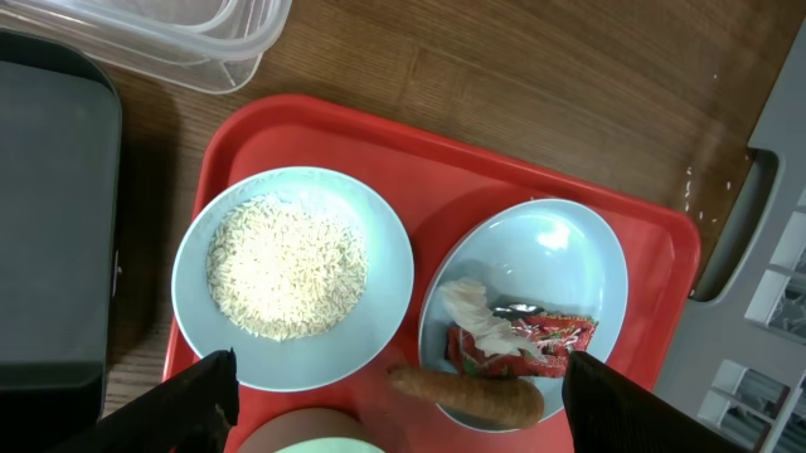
Considering only the image's vertical axis, the way the red snack wrapper lies from the carrot is up.
The red snack wrapper is out of line with the gripper, and to fix that it must be moved in the image to the left.
Direction to move the gripper sideways, away from the carrot: left.
